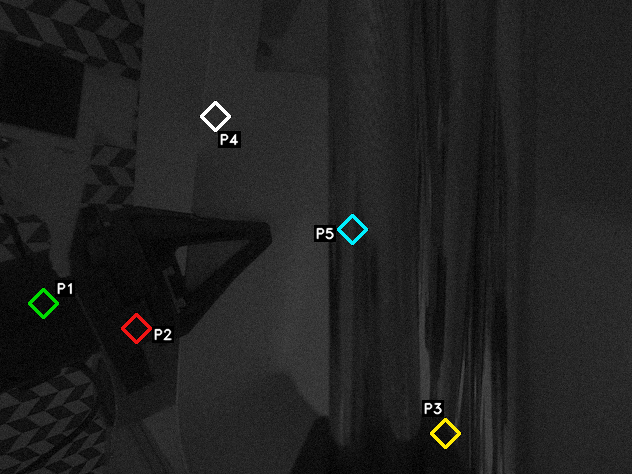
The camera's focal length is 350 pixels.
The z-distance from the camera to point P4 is 19.6cm.
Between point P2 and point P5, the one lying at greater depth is point P2.
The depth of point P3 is 7.9cm.
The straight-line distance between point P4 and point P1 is 12.1cm.
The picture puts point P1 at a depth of 18.2cm.
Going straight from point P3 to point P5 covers 4.9cm.
